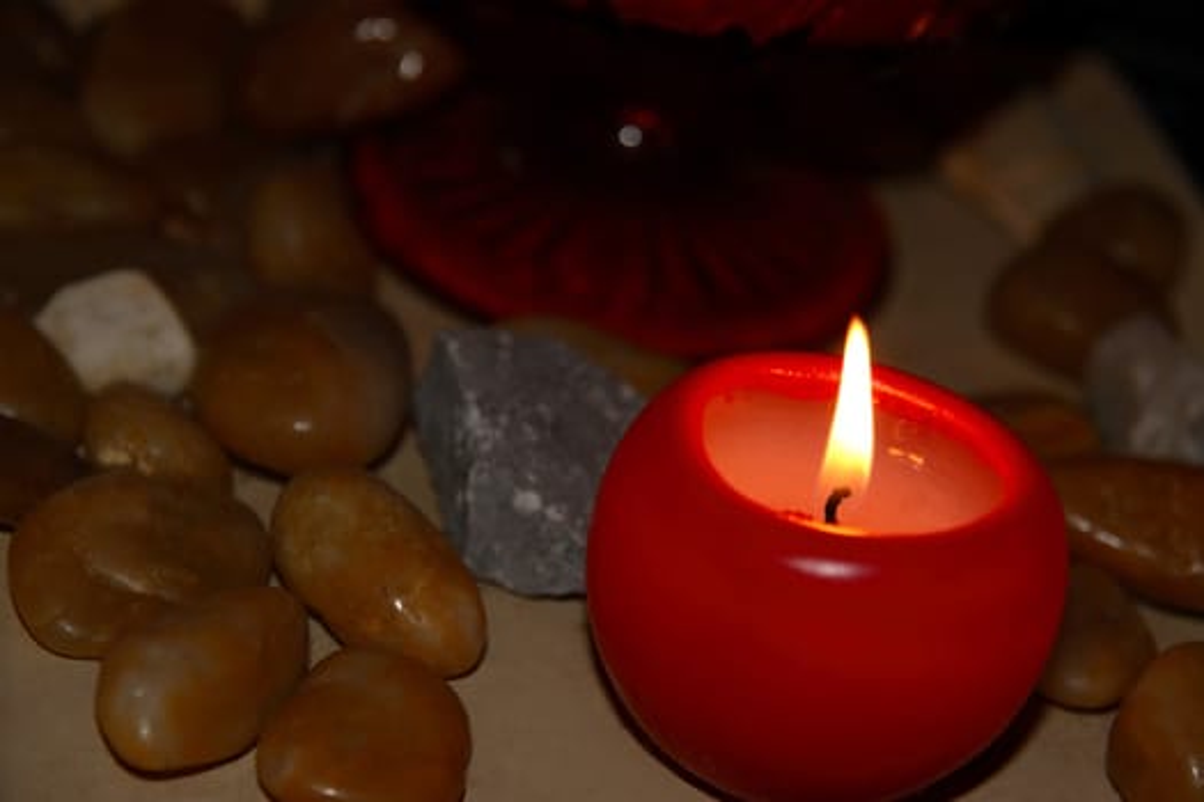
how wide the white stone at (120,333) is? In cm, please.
The white stone at (120,333): about 2.7 centimeters.
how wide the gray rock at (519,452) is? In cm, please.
The gray rock at (519,452): about 4.5 centimeters.
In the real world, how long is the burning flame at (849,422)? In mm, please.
around 28 millimeters
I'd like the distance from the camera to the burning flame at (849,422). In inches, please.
Looks like 17.9 inches.
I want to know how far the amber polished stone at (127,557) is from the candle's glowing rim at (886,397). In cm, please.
Around 12.2 centimeters.
